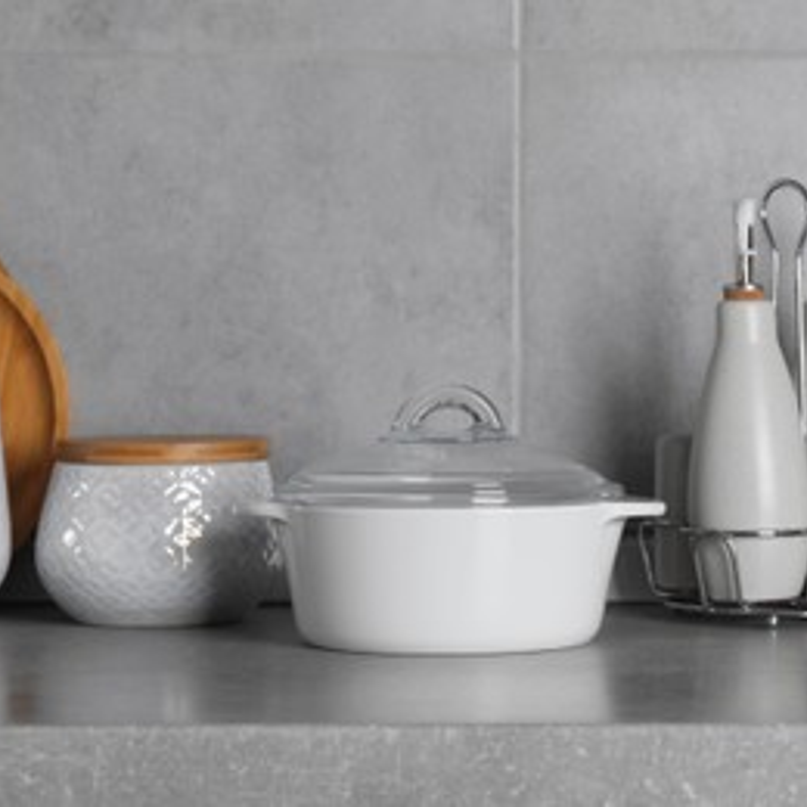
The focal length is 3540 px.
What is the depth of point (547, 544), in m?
1.798
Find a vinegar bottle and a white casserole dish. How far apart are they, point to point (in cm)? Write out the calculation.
Vinegar bottle: pixel (749, 448), depth ≈ 193.9 cm
White casserole dish: pixel (448, 538), depth ≈ 177.6 cm
Difference in the image plane ≈ 15.4 cm
Depth difference = 193.9 − 177.6 = 16.3 cm
Straight-line distance = √(difference in the image plane² + depth difference²) = √(15.4² + 16.3²) = 22.4 cm
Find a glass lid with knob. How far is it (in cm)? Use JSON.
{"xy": [448, 464], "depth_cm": 184.1}
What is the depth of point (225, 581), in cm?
194.9
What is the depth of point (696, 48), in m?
2.119
